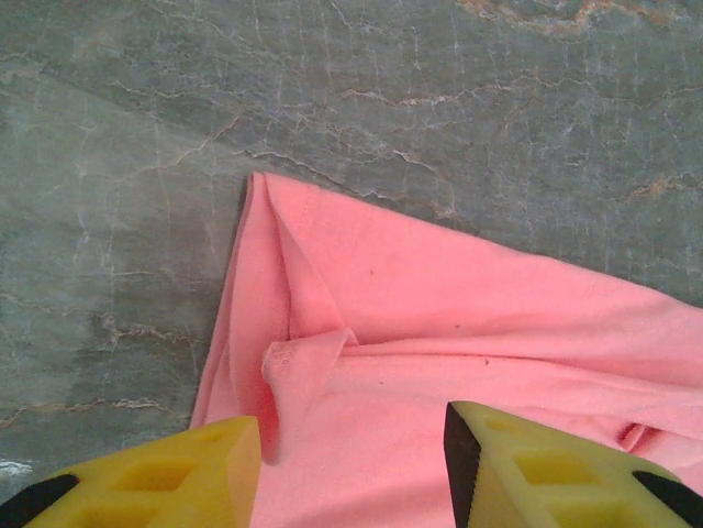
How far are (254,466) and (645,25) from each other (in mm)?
317

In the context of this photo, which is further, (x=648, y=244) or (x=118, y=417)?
(x=648, y=244)

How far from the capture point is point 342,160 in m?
0.186

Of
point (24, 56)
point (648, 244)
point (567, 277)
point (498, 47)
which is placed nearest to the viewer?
point (24, 56)

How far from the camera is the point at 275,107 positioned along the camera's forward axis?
0.174m

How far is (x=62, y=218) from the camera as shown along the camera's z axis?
0.484ft

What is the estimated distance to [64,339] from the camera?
0.491ft

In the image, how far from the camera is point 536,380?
0.220 meters

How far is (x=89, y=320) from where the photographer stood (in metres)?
0.152

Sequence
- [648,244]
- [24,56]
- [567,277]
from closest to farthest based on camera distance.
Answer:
1. [24,56]
2. [567,277]
3. [648,244]

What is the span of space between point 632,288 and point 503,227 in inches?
4.07

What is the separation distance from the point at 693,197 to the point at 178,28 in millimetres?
317

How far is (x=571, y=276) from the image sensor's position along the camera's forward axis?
9.42 inches

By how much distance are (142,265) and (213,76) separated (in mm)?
76

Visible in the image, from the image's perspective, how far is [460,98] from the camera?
0.207 metres

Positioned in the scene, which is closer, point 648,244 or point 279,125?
point 279,125

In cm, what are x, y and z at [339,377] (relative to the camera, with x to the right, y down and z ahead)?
(-0.3, 4.8, 18.4)

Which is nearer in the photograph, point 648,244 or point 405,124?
point 405,124

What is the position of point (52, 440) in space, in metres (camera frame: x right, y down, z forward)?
(-0.103, 0.061, 0.150)

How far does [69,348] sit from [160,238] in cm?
4.9

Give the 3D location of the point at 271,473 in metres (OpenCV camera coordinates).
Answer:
(-0.031, 0.086, 0.178)

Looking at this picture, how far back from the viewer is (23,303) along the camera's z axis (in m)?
0.145

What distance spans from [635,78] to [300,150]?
21.4 centimetres
